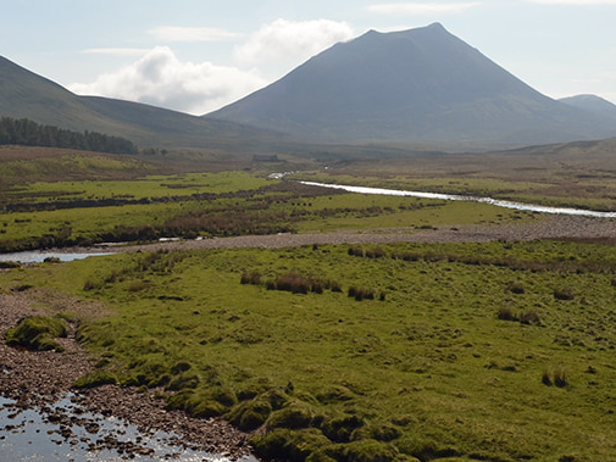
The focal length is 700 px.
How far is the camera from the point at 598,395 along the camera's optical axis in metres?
33.0

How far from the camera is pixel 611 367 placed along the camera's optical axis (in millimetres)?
36823

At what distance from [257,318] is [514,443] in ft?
67.4

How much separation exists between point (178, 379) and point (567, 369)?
19.0 metres

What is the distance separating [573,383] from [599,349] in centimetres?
648

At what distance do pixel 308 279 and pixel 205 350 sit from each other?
17937 mm

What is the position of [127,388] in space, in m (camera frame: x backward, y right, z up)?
(-34.52, -9.07, -7.88)

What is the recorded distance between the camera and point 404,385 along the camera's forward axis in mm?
33787

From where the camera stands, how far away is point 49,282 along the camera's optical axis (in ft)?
187

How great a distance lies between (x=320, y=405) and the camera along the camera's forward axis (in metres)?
31.8

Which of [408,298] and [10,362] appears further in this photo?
[408,298]

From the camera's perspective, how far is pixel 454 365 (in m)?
37.0

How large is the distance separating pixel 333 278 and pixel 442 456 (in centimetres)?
3058

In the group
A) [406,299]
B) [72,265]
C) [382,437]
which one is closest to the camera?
[382,437]

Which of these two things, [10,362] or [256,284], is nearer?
[10,362]

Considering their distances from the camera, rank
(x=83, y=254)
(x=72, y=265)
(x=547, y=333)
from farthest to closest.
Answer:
1. (x=83, y=254)
2. (x=72, y=265)
3. (x=547, y=333)

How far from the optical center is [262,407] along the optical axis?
3125cm

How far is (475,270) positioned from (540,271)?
5.42 meters

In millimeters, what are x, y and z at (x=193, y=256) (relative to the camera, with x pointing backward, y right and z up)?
(-67671, -11267, -2513)

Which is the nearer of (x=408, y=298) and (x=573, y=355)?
(x=573, y=355)

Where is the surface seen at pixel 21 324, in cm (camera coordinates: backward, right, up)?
(-4252, -1799, -591)

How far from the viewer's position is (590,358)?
38251mm

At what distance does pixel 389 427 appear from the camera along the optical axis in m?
29.1
